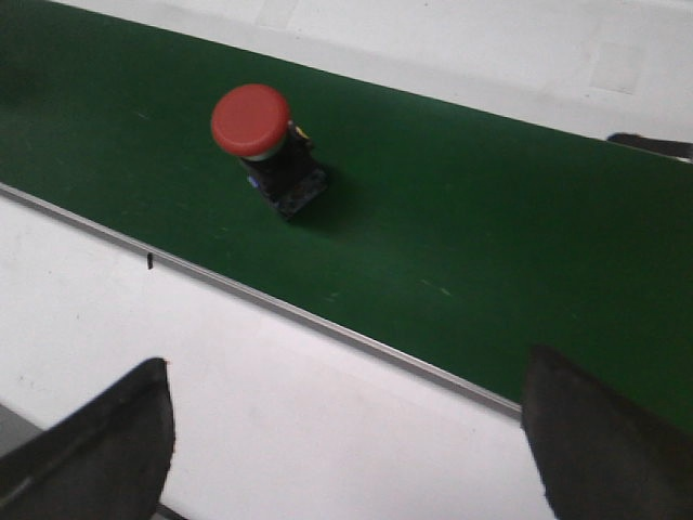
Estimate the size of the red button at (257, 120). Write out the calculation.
Actual span ≈ 3.5 cm
Edges: (211, 120), (288, 120)
Span in pixels = 288 - 211 = 77 px
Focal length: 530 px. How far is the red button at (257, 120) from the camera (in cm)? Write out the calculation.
Distance = focal length * actual span / span in pixels = 530 * 3.5 / 77 = 24.1 cm
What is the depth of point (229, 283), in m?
0.305
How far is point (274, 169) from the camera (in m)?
0.263
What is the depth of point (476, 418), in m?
0.314
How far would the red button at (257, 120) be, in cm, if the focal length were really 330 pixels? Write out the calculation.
Distance = focal length * actual span / span in pixels = 330 * 3.5 / 77 = 15.0 cm
